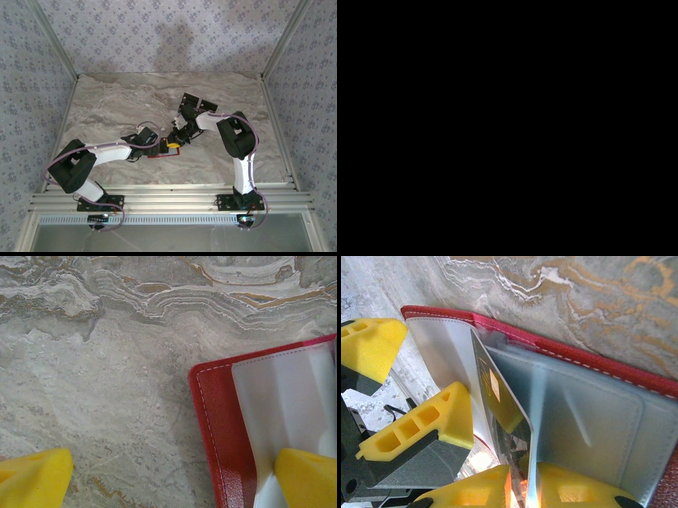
<question>What's the horizontal offset of the gold chip located at (x=494, y=382) from the tool tip in this view in mm?</question>
<answer>12 mm to the left</answer>
<question>What's the horizontal offset of the grey-blue pocket located at (x=593, y=419) from the tool tip in this view in mm?</question>
<answer>20 mm to the right</answer>
<question>What's the horizontal offset of the holder located at (x=582, y=359) from the tool tip in this view in mm?</question>
<answer>16 mm to the right</answer>
<question>Please report the distance between the lens and the grey-blue pocket located at (x=593, y=419). Give it in mm.</question>
<answer>65 mm</answer>
<question>in gripper frame, up/down to the holder located at (x=582, y=359) in mm?</question>
<answer>53 mm up</answer>
<question>Along the approach axis only, how far from the fingertips to the gold chip located at (x=494, y=382) in mm?</question>
<answer>11 mm</answer>
